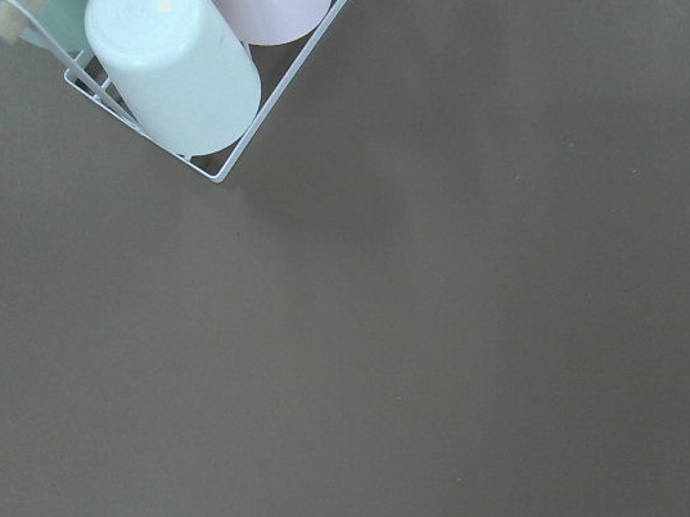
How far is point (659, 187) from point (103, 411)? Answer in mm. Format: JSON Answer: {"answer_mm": 427}
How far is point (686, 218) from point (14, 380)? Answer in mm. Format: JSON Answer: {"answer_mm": 491}
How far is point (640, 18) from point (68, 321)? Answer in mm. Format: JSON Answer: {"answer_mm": 470}
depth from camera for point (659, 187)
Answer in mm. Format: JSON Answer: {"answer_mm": 432}
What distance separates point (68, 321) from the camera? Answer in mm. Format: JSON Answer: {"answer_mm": 422}
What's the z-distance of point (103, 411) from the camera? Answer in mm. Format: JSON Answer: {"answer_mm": 415}
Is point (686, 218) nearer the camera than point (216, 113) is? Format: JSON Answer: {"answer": false}
